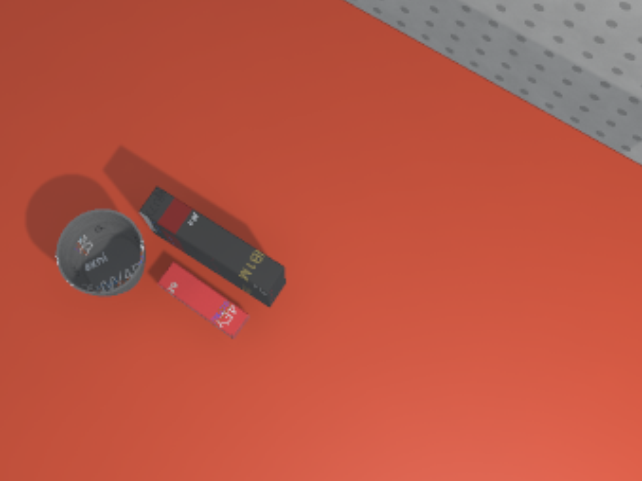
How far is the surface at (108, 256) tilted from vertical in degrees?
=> 90
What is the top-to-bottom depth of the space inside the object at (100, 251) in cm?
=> 4
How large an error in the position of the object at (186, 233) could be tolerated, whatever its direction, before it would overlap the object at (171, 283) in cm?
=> 1
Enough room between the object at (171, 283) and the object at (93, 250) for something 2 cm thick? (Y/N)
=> N
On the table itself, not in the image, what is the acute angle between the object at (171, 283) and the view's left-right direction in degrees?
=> 35
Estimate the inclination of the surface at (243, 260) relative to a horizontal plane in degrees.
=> 1
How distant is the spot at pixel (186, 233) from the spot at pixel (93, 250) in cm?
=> 8
